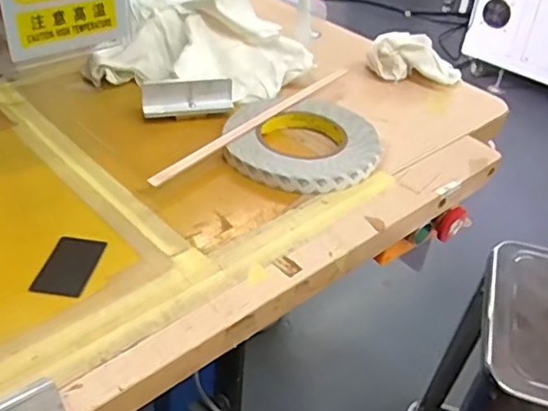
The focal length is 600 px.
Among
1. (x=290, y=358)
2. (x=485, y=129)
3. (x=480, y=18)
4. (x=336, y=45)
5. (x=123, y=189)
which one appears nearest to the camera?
(x=123, y=189)

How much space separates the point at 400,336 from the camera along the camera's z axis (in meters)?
1.611

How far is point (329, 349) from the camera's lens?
149.1 centimetres

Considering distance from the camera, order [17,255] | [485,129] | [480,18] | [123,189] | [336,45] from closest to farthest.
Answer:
1. [17,255]
2. [123,189]
3. [485,129]
4. [336,45]
5. [480,18]

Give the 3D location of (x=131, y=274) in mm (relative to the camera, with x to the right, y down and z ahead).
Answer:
(-99, 47, 412)

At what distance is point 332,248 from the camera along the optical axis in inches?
18.17

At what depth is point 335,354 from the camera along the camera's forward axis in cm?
149.7

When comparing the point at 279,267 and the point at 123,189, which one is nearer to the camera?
the point at 279,267

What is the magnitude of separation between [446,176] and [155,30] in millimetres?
348

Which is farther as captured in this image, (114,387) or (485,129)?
(485,129)

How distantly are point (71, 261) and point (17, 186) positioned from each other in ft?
0.345

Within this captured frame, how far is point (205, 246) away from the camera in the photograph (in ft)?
1.464

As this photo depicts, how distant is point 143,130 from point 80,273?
19.8cm

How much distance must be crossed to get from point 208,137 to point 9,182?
17.6 cm

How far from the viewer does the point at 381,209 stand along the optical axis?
1.643ft

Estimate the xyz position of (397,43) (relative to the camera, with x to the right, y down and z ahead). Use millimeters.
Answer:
(139, -183, 672)

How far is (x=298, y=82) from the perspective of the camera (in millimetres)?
660

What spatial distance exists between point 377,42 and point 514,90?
1995 millimetres

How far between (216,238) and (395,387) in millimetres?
880

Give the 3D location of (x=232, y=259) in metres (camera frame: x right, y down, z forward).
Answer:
(-0.031, 0.040, 0.437)

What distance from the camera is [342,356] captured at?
1504mm

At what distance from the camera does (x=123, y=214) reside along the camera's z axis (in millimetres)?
465

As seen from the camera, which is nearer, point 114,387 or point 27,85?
point 114,387
